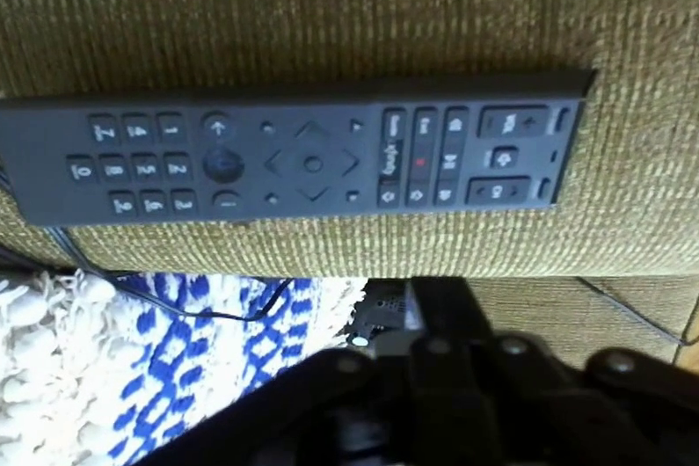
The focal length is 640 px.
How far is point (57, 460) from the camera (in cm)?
31.3
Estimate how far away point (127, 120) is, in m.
0.182
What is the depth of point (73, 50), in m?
0.197
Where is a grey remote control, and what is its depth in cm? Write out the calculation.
Location: (418, 144)
Edge pixels: (5, 165), (572, 138)
Apparent span = √((572 − 5)² + (165 − 138)²) = 568 px
Real span ≈ 16.9 cm
Distance from the camera = focal length × real span ÷ apparent span = 640 × 16.9 ÷ 568 = 19.0 cm
